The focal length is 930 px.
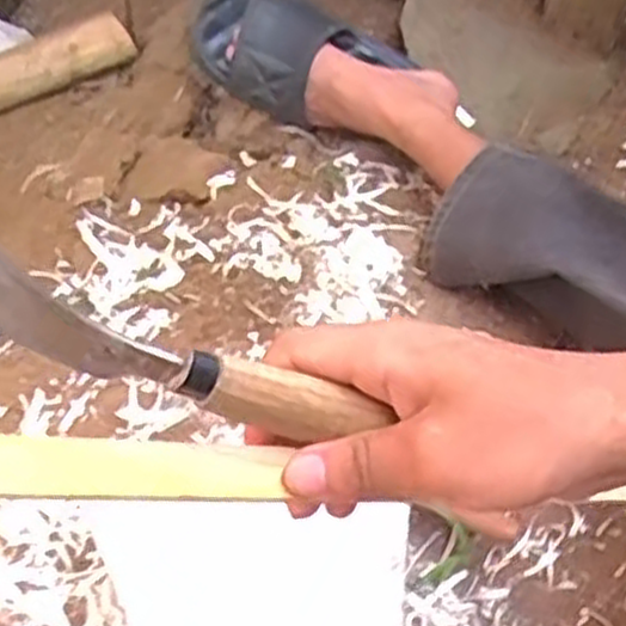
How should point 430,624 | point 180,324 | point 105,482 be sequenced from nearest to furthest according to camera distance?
point 105,482
point 430,624
point 180,324

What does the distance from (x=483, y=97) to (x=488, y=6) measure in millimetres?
130

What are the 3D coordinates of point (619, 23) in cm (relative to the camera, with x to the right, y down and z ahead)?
(37.0, -34.8, 112.3)

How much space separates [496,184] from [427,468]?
1.883 feet

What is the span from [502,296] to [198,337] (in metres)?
0.27

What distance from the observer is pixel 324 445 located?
316mm

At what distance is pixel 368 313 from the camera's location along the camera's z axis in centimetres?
81.5

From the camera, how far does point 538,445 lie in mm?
280

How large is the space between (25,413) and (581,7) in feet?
2.56

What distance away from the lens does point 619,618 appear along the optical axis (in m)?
0.69

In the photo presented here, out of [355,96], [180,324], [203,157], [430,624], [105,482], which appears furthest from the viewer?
[203,157]

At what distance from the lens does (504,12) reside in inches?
45.57

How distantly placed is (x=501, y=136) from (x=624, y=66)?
0.656 feet

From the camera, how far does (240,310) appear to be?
0.86 metres

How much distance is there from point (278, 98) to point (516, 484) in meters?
0.79

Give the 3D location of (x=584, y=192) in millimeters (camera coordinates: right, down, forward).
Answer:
(234, -103, 795)

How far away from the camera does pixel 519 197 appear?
2.632 ft

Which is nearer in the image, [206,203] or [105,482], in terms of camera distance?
[105,482]

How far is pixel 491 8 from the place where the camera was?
1.15m

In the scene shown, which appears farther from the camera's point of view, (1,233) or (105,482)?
(1,233)

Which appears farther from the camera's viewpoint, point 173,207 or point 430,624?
point 173,207

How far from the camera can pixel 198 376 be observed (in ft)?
0.97

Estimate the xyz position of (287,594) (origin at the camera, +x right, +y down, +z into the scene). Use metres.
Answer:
(-0.016, 0.176, 0.578)
